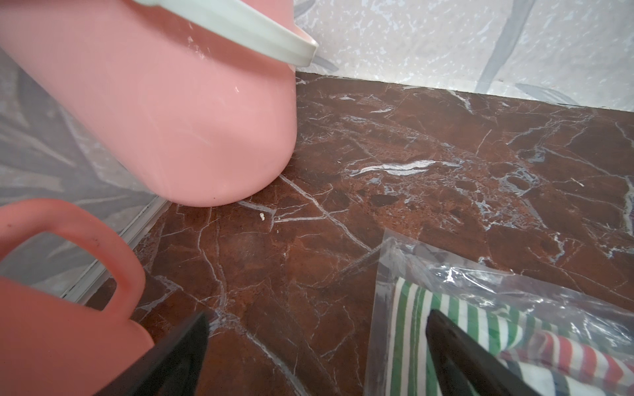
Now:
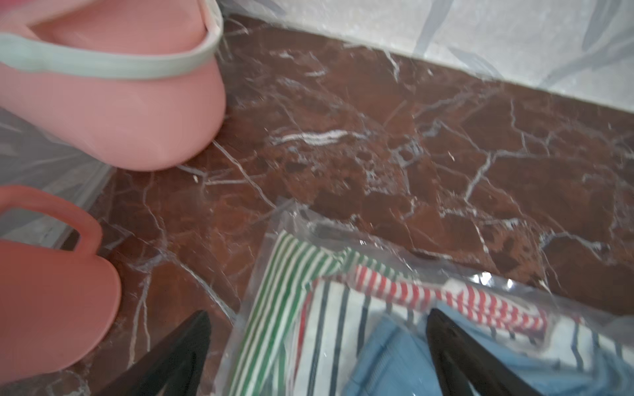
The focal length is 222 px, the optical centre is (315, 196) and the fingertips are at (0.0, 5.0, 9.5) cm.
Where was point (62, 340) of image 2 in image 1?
out of view
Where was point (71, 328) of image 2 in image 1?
out of view
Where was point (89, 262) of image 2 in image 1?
[120, 328]
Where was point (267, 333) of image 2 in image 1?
out of view
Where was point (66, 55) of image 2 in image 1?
out of view
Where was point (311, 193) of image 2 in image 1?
[413, 231]
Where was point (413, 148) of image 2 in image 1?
[524, 175]
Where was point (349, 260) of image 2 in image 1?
[529, 327]
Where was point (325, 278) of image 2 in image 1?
[506, 355]
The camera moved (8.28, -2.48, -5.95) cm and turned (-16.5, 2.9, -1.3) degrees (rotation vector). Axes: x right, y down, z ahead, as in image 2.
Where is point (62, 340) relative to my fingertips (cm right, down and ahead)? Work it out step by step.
Match in image 1: out of view, so can't triangulate
Depth ~ 18.1 cm
Right of the camera ~ -20.7 cm
Down from the camera ~ 11.0 cm
Offset = (right, down, depth) - fingertips = (-20.7, 11.0, 18.1) - (0.0, 5.0, 9.5) = (-20.7, 6.0, 8.6) cm
Between the fingers? no
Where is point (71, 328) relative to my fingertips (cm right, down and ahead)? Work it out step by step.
Match in image 1: out of view, so can't triangulate
Depth ~ 18.4 cm
Right of the camera ~ -20.3 cm
Down from the camera ~ 10.3 cm
Offset = (right, down, depth) - fingertips = (-20.3, 10.3, 18.4) - (0.0, 5.0, 9.5) = (-20.3, 5.3, 8.9) cm
Between the fingers? no
